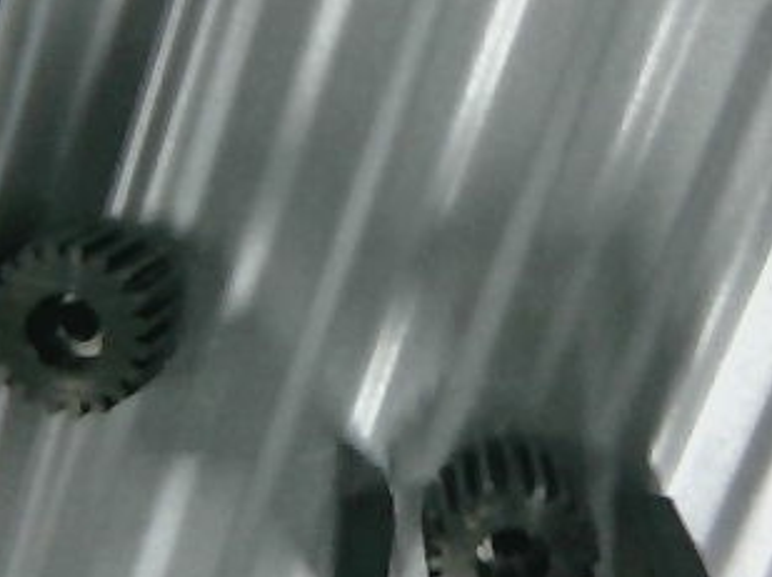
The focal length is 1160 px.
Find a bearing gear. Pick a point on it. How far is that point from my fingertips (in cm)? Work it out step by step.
Where the fingertips would meet: pixel (505, 568), depth: about 16.0 cm
Bearing gear: pixel (510, 538), depth: about 14.7 cm
Forward = object depth - fingertip depth = 14.7 - 16.0 = -1.3 cm
Right of the fingertips: about 0.0 cm
Down from the fingertips: about -0.9 cm
Distance = sqrt(forward^2 + right^2 + down^2) = sqrt((-1.3)^2 + 0.0^2 + (-0.9)^2) = 1.6 cm
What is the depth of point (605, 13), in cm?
14.0
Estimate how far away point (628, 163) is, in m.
0.14
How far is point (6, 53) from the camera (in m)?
0.14
